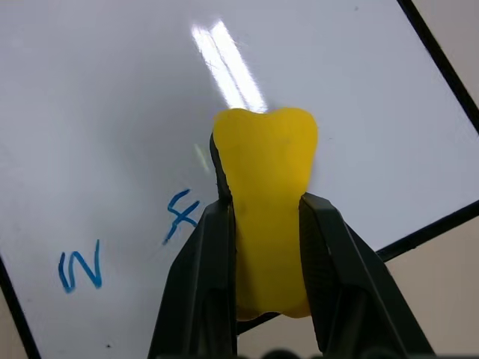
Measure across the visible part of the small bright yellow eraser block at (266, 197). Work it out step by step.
True size ≈ 6.2 cm
Opposite edges: (265, 114), (268, 311)
Size in the image = √((268 - 265)² + (311 - 114)²) = 197 px
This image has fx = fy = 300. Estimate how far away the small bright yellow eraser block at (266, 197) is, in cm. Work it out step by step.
Depth = focal length × true size / size in the image = 300 × 6.2 / 197 = 9.4 cm
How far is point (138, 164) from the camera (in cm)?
13.9
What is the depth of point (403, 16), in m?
0.132
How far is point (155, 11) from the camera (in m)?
0.144
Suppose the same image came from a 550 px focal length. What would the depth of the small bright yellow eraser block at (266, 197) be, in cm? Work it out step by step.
Depth = focal length × true size / size in the image = 550 × 6.2 / 197 = 17.3 cm
